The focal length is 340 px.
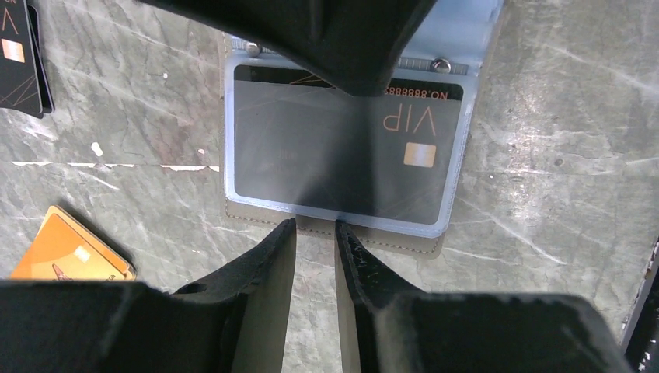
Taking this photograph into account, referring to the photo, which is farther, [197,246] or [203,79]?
[197,246]

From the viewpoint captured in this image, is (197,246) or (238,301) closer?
(238,301)

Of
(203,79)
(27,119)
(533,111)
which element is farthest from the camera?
(27,119)

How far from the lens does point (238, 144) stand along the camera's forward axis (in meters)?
0.139

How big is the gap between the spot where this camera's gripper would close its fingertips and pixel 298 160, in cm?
3.2

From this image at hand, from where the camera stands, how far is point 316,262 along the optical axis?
0.170 metres

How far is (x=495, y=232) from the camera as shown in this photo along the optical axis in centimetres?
14.4

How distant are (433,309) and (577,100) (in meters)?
0.126

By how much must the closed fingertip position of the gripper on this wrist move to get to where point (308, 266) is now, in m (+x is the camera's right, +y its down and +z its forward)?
(-0.004, 0.022, 0.023)

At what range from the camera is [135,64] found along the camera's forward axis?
0.493 feet

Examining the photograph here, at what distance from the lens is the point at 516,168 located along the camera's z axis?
132 millimetres

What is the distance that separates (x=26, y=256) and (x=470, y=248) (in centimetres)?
25.7

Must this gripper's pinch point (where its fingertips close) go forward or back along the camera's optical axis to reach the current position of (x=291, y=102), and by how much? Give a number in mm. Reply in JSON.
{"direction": "back", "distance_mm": 21}

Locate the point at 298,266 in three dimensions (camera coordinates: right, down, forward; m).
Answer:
(-0.015, 0.040, 0.173)

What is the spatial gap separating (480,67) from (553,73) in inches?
0.98

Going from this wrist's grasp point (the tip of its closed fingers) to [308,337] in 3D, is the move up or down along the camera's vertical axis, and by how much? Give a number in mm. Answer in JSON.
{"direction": "down", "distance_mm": 68}

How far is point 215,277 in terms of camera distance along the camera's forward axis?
0.083 metres

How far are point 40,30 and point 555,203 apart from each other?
23.9 centimetres

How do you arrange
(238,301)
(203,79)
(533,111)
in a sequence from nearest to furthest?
1. (238,301)
2. (533,111)
3. (203,79)

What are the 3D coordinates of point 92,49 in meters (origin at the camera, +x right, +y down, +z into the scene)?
(-0.108, -0.064, 0.152)

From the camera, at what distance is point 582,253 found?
14.0 cm

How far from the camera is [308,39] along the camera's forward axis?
0.085 meters

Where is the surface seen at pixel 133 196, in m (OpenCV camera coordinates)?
(-0.105, 0.004, 0.179)

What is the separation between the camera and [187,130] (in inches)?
6.19

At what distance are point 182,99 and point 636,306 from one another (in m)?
0.220

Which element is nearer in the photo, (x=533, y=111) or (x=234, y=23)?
(x=234, y=23)

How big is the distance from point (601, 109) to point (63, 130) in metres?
0.242
